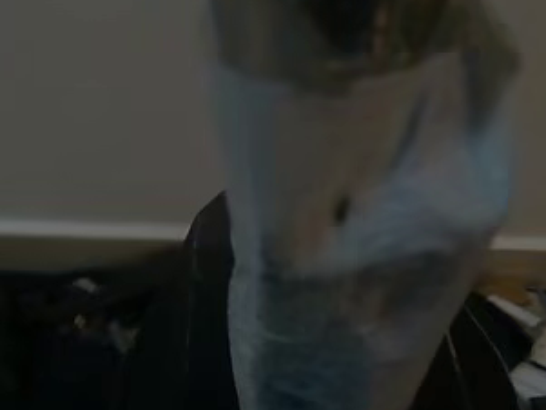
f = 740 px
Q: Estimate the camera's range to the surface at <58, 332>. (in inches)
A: About 33.7 inches
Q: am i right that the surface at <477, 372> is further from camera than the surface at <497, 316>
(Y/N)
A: N
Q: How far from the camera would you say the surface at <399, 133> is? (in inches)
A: About 2.7 inches
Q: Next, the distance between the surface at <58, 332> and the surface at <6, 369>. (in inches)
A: About 2.7 inches
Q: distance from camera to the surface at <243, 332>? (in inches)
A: About 2.6 inches
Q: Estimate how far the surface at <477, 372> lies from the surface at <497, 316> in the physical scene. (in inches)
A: About 35.3 inches
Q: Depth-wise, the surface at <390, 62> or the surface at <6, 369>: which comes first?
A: The surface at <390, 62>
